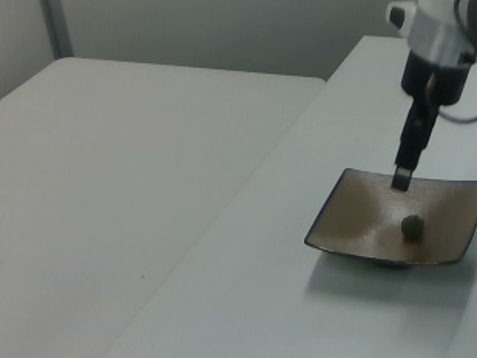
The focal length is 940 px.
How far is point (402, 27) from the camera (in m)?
1.110
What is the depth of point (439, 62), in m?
1.071
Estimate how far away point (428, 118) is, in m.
1.119
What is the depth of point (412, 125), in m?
1.099
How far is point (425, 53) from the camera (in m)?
1.072
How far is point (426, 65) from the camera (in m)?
1.093
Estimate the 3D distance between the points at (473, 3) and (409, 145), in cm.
20.3
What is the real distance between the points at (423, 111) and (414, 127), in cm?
3.1
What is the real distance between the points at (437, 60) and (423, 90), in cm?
4.3
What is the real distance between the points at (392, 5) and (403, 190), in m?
0.222
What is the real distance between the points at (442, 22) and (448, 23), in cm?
0.7
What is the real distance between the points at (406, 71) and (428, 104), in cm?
4.7
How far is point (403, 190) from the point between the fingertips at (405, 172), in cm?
5.0
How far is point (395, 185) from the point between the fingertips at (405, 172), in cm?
5.7
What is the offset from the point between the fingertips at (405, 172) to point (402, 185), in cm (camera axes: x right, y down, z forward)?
-0.9, 2.4, -5.2
